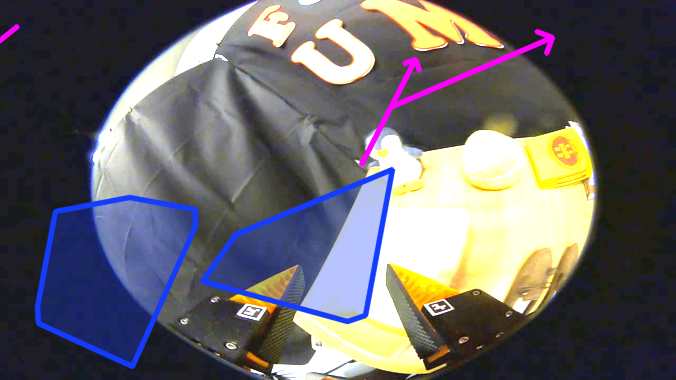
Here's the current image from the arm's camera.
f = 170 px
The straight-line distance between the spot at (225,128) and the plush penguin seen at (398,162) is 796 mm.
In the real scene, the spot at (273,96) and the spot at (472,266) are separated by 1140 mm, point to point.
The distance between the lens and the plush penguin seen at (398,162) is 483 mm.
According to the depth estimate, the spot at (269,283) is 104 mm from the camera.
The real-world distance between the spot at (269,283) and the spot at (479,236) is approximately 408 mm.
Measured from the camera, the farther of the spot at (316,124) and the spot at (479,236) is the spot at (316,124).
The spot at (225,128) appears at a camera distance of 638 mm.
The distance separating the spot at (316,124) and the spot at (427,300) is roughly 972 mm.
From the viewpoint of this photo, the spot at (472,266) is 261 mm away.
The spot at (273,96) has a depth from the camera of 742 mm.
